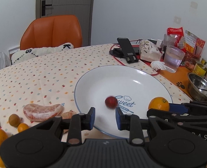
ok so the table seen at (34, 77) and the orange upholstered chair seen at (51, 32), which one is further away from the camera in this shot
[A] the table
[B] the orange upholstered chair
[B]
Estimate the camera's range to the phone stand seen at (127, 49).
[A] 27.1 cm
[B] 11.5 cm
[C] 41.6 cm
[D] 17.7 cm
[C]
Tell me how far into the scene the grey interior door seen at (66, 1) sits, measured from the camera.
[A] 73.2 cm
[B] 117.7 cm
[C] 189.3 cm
[B]
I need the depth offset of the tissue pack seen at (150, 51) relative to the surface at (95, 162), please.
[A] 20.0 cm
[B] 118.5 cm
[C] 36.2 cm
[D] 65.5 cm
[C]
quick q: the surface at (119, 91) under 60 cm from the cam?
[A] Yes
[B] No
[A]
